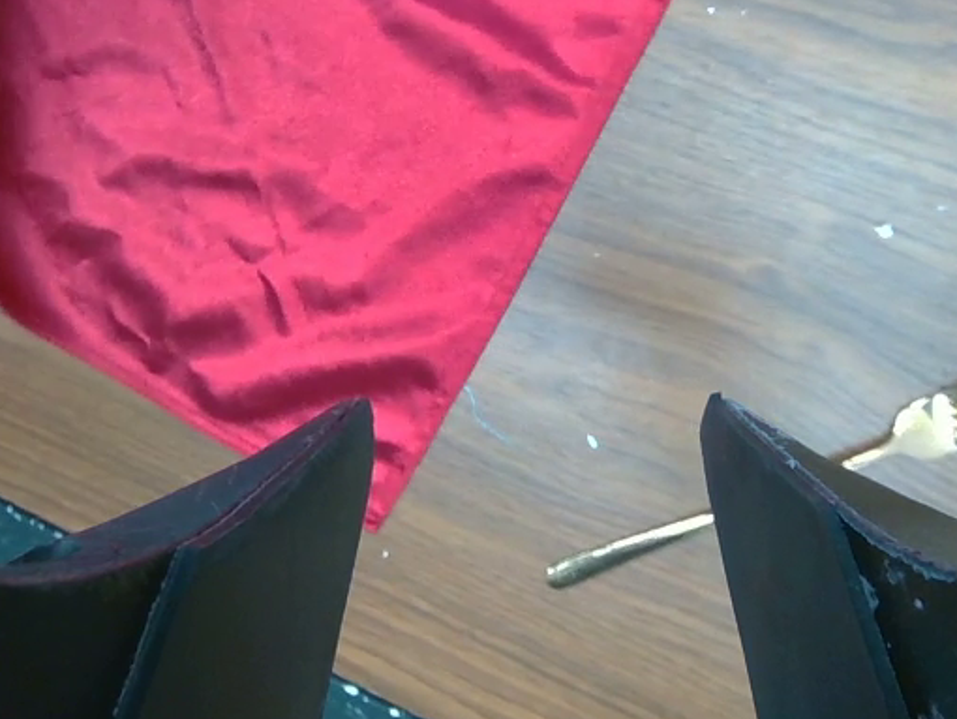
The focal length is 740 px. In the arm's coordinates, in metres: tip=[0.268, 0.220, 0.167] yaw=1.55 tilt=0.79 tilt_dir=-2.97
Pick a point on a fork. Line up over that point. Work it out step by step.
Fork: at (942, 423)
Spot straight below the gripper: (613, 329)
Error right in the image ≈ 0.128 m
Error up in the image ≈ -0.034 m
Image right, in the arm's axes = (cos(yaw), sin(yaw)) = (cos(1.55), sin(1.55)) = (0.021, 1.000)
Image up, in the arm's axes = (-sin(yaw), cos(yaw)) = (-1.000, 0.021)
Move = error right × image right + error up × image up = 0.128 × (0.021, 1.000) + (-0.034) × (-1.000, 0.021) = (0.037, 0.127) m
New position = tip + move = (0.268, 0.220) + (0.037, 0.127) = (0.305, 0.347) m
Distance to move = √(0.037² + 0.127²) = 0.132 m
Lined up before moving (within 0.02 m)? 0.132 ≥ 0.02, so no
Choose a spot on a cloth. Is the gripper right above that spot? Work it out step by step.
Cloth: at (271, 113)
Spot straight below the gripper: (613, 329)
Error right in the image ≈ -0.146 m
Error up in the image ≈ 0.090 m
Image right, in the arm's axes = (cos(yaw), sin(yaw)) = (cos(1.55), sin(1.55)) = (0.021, 1.000)
Image up, in the arm's axes = (-sin(yaw), cos(yaw)) = (-1.000, 0.021)
Move = error right × image right + error up × image up = -0.146 × (0.021, 1.000) + 0.090 × (-1.000, 0.021) = (-0.093, -0.144) m
New position = tip + move = (0.268, 0.220) + (-0.093, -0.144) = (0.175, 0.076) m
Distance to move = √((-0.093)² + (-0.144)²) = 0.171 m
Lined up (within 0.02 m)? 0.171 ≥ 0.02, so no
